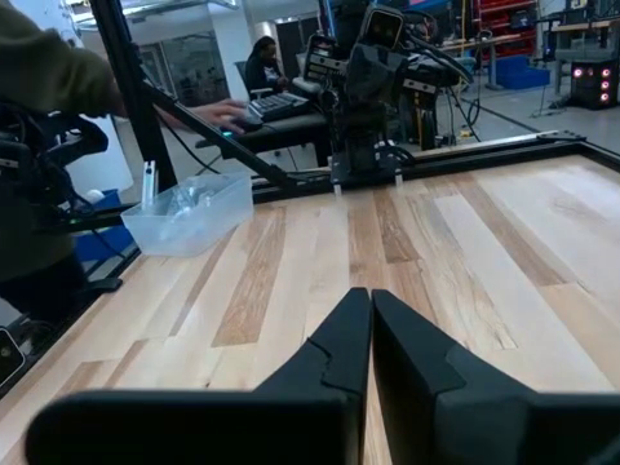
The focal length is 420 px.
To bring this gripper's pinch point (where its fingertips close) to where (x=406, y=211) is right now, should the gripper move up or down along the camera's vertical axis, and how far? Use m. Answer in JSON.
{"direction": "up", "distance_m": 0.050}

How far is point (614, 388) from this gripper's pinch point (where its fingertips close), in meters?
0.260

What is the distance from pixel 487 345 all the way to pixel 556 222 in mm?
246

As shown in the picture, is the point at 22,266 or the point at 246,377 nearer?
the point at 246,377

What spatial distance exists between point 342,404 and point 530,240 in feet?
1.624

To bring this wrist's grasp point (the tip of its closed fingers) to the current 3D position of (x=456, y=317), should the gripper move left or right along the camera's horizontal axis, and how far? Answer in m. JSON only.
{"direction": "right", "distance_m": 0.115}

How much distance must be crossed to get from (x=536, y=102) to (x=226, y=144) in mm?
5257

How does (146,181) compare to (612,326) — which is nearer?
(612,326)

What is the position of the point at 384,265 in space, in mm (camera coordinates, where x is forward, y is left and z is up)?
(480, -86, -38)

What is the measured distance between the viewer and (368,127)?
711mm

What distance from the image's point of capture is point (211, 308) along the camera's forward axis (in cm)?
46.5

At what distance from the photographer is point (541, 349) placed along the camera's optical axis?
12.28 inches

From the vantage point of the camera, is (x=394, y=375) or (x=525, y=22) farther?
(x=525, y=22)

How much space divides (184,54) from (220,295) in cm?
471.4

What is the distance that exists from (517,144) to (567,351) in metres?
0.556

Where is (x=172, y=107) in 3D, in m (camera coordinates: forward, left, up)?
(0.717, 0.230, 0.209)

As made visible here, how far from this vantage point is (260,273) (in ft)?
1.711

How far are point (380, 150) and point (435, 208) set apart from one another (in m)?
0.197

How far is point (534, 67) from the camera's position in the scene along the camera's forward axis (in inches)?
195.99

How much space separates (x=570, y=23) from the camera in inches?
176.61

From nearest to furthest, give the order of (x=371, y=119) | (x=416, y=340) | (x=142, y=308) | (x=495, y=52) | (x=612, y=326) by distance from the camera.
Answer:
1. (x=416, y=340)
2. (x=612, y=326)
3. (x=142, y=308)
4. (x=371, y=119)
5. (x=495, y=52)

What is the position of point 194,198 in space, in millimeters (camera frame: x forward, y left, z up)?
(732, 197, 59)

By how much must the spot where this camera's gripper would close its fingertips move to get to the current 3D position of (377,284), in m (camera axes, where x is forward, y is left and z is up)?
(0.335, -0.057, -0.037)

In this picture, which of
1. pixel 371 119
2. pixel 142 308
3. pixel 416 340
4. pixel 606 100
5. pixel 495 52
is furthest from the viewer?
pixel 495 52

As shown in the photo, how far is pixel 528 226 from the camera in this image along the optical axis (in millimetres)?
496

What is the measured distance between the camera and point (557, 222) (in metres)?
0.489

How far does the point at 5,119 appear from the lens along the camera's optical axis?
28.28 inches
